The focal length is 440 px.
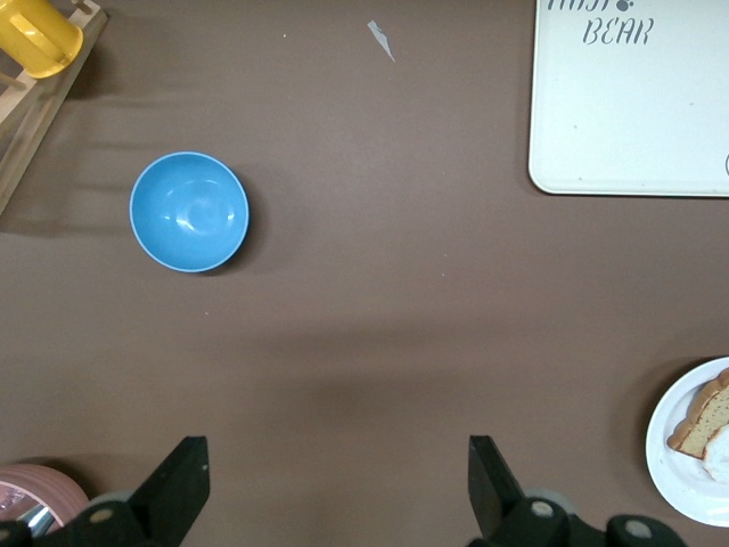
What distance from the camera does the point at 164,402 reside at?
0.579m

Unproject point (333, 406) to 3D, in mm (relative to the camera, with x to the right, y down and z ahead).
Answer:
(-46, 167, 578)

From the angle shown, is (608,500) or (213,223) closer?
(213,223)

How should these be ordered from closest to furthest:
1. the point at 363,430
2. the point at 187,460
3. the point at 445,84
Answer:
1. the point at 187,460
2. the point at 445,84
3. the point at 363,430

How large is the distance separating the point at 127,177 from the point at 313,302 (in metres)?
0.279

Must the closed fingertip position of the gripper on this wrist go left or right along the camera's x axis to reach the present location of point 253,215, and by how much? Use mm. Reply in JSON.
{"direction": "left", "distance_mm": 132}

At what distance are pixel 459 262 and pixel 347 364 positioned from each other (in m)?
0.192

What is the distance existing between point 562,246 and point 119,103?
0.574 meters

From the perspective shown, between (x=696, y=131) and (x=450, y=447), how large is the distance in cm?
50.1

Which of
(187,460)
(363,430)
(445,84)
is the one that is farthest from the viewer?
(363,430)

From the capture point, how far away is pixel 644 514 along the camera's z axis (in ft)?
1.946

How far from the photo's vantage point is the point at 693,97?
0.531m

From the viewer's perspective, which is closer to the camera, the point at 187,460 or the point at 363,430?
the point at 187,460

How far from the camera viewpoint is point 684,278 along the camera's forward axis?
0.555 m

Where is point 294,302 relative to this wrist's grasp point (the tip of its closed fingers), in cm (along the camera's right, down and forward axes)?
(-8.3, -3.2, 39.7)

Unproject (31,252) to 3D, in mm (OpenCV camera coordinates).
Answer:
(-428, -33, 555)

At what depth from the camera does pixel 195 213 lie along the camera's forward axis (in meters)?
0.545

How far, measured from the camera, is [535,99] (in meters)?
0.530

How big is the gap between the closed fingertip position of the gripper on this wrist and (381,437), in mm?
444

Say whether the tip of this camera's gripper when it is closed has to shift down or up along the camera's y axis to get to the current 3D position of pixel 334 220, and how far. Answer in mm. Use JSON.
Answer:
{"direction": "up", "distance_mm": 134}

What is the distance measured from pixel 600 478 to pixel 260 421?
0.462 metres

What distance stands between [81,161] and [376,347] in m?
0.435

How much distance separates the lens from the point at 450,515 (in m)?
0.595

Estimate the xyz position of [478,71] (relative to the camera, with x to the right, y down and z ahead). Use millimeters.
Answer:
(133, -249, 527)

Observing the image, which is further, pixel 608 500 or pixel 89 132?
pixel 608 500

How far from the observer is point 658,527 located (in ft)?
0.306

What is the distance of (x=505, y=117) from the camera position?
53.3 cm
